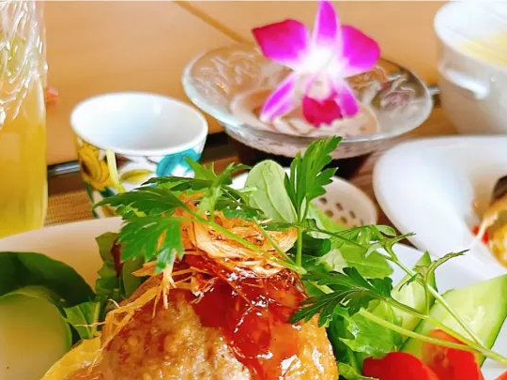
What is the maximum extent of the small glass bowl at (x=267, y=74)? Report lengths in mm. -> 112 millimetres
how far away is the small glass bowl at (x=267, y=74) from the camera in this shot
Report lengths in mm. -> 566 millimetres
